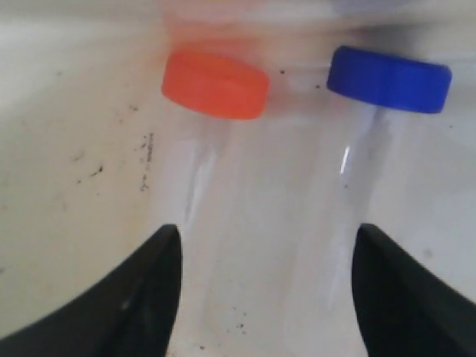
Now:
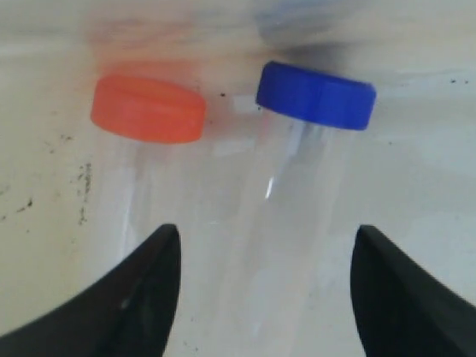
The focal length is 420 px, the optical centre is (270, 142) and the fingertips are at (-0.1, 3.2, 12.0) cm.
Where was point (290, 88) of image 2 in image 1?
[364, 74]
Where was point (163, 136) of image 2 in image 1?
[228, 112]
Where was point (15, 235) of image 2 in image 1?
[87, 197]
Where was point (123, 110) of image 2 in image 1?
[192, 85]
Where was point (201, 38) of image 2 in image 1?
[269, 18]
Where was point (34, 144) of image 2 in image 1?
[107, 113]
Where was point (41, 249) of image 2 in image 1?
[107, 212]
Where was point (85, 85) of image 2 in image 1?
[156, 59]
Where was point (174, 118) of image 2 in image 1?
[241, 93]
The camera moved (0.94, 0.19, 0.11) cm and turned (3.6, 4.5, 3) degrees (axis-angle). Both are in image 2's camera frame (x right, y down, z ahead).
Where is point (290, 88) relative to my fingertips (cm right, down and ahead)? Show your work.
Same point in image 1: (364, 74)
Lens distortion: small
Corrected for the turn = (364, 74) rotated by (-3.6, -4.5, -3) degrees = (326, 98)
Shift in x = 326 - 290 = 36 px
Pixels from centre = 326 - 270 = 56 px
Depth = (focal length · move right - pixels from centre · move ahead) / shift = (420 · 0.94 - 56 · 0.11) / 36 = (394.8 - 6.16) / 36 = 388.64 / 36 = 10.8 cm
Right of the camera = (x - centre x) · depth / focal length = (290 - 270) · 10.8 / 420 = 0.5 cm
Down from the camera = (y - centre y) · depth / focal length = (88 - 142) · 10.8 / 420 = -1.4 cm
Offset = (right, down, depth) - fingertips = (0.5, -1.4, 10.8) - (-0.1, 3.2, 12.0) = (0.6, -4.6, -1.2) cm
Would the fingertips close on that exact spot? no
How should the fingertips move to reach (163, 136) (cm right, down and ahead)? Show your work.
Same point in image 1: (228, 112)
Lens distortion: small
Corrected for the turn = (228, 112) rotated by (-3.6, -4.5, -3) degrees = (194, 141)
Shift in x = 194 - 163 = 31 px
Pixels from centre = 194 - 270 = -76 px
Depth = (focal length · move right - pixels from centre · move ahead) / shift = (420 · 0.94 - (-76) · 0.11) / 31 = (394.8 - (-8.36)) / 31 = 403.16 / 31 = 13.0 cm
Right of the camera = (x - centre x) · depth / focal length = (163 - 270) · 13.0 / 420 = -3.3 cm
Down from the camera = (y - centre y) · depth / focal length = (136 - 142) · 13.0 / 420 = -0.2 cm
Offset = (right, down, depth) - fingertips = (-3.3, -0.2, 13.0) - (-0.1, 3.2, 12.0) = (-3.2, -3.4, 1.0) cm
Would the fingertips close on that exact spot? no
